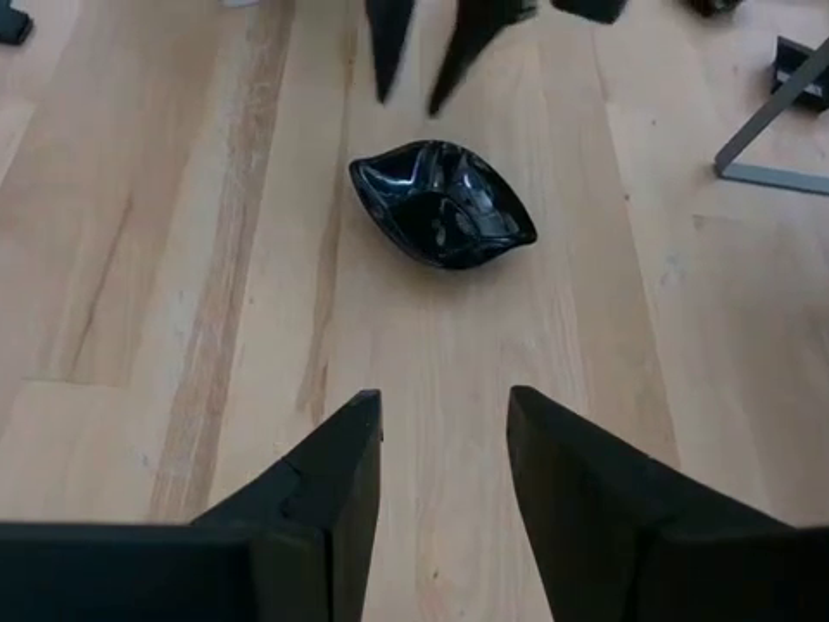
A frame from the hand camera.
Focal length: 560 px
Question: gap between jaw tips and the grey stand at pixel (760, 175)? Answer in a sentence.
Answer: Distance from the claw tips to the grey stand at pixel (760, 175) is estimated at 41.3 cm.

